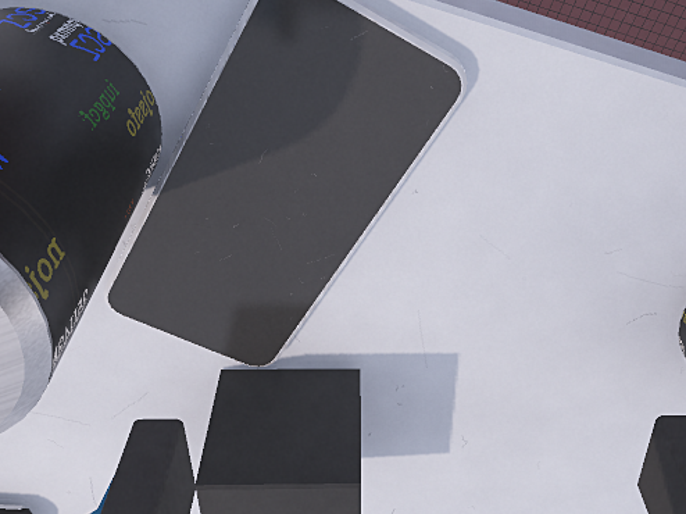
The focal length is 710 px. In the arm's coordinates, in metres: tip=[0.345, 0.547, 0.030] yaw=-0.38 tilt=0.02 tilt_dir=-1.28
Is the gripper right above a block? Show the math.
Block: at (282, 454)
Spot straight below the gripper: (390, 139)
Gap right in the picture ~ -0.040 m
Gap up in the picture ~ -0.110 m
Picture right, in the arm's axes = (cos(yaw), sin(yaw)) = (cos(-0.38), sin(-0.38)) = (0.929, -0.371)
Picture up, in the arm's axes = (-sin(yaw), cos(yaw)) = (0.371, 0.929)
Move = gap right * picture right + gap up * picture up = -0.040 * (0.929, -0.371) + (-0.110) * (0.371, 0.929) = (-0.078, -0.087) m
Goal = tip + move = (0.345, 0.547) + (-0.078, -0.087) = (0.267, 0.460) m
Length of the move = sqrt((-0.078)**2 + (-0.087)**2) = 0.117 m
Lined up (within 0.02 m)? 0.117 >= 0.02, so no
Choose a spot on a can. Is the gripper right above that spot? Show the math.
Can: at (24, 203)
Spot straight below the gripper: (390, 139)
Gap right in the picture ~ -0.081 m
Gap up in the picture ~ 0.027 m (measured parallel to the ground, though from here the point appears below the landing spot)
Picture right, in the arm's axes = (cos(yaw), sin(yaw)) = (cos(-0.38), sin(-0.38)) = (0.929, -0.371)
Picture up, in the arm's axes = (-sin(yaw), cos(yaw)) = (0.371, 0.929)
Move = gap right * picture right + gap up * picture up = -0.081 * (0.929, -0.371) + 0.027 * (0.371, 0.929) = (-0.065, 0.055) m
Goal = tip + move = (0.345, 0.547) + (-0.065, 0.055) = (0.280, 0.602) m
Length of the move = sqrt((-0.065)**2 + 0.055**2) = 0.085 m
Lined up (within 0.02 m)? 0.085 >= 0.02, so no
